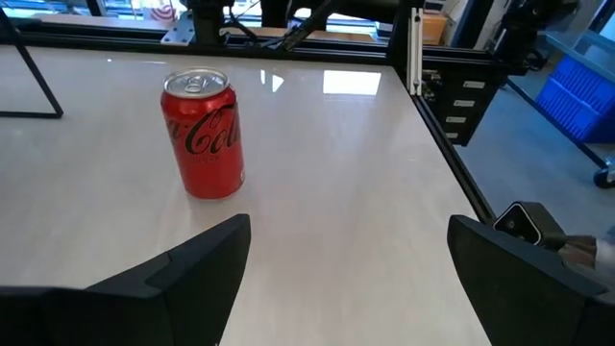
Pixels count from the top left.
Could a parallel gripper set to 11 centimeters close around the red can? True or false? True.
